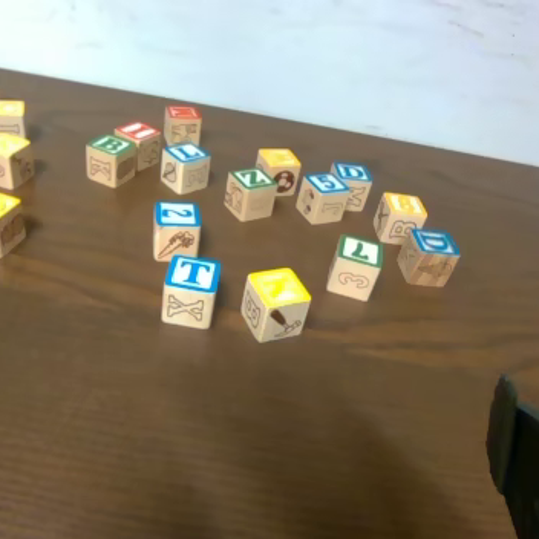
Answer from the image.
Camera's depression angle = 38 deg
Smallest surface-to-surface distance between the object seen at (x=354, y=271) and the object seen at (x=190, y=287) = 8.3 centimeters
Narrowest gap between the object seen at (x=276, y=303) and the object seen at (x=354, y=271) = 4.3 centimeters
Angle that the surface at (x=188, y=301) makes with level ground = 89 deg
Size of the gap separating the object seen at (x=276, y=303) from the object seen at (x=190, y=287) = 1.6 centimeters
